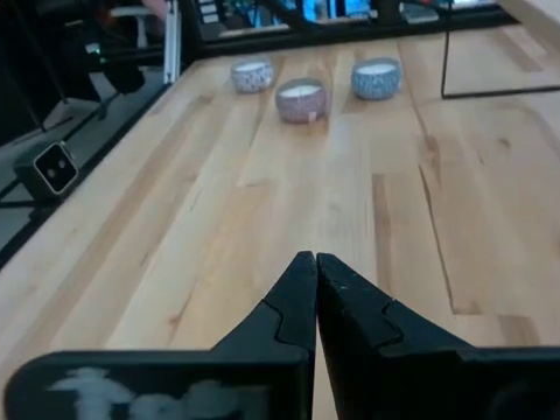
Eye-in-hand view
Along the viewing direction, how far away is the spot at pixel x=426, y=258 (m)? Reply in plain English.
Answer: Measured from the camera, the spot at pixel x=426, y=258 is 0.268 metres away.
Is the distance from the camera to the spot at pixel x=62, y=85 smaller than the distance from the camera to the spot at pixel x=553, y=344? Return a boolean.
Answer: False
Can you tell me which is farther away, the spot at pixel x=433, y=77 or the spot at pixel x=473, y=211? Reply in plain English.
Answer: Between the spot at pixel x=433, y=77 and the spot at pixel x=473, y=211, the greater distance from the camera belongs to the spot at pixel x=433, y=77.
